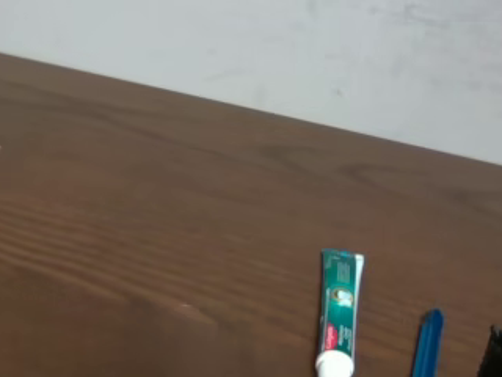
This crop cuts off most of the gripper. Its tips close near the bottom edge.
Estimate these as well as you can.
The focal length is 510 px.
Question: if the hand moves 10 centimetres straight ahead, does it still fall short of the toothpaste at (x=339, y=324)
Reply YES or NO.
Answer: YES

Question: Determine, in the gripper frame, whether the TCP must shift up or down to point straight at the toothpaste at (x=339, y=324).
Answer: Down

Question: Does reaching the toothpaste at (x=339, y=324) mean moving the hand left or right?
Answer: Right

